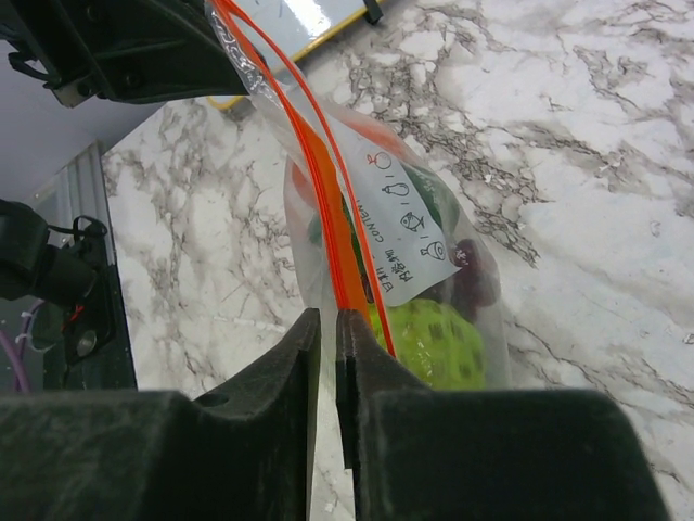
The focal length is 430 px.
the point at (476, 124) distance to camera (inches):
15.5
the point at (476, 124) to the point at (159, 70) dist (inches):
11.3
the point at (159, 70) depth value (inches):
7.9
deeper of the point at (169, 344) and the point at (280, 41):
point at (280, 41)
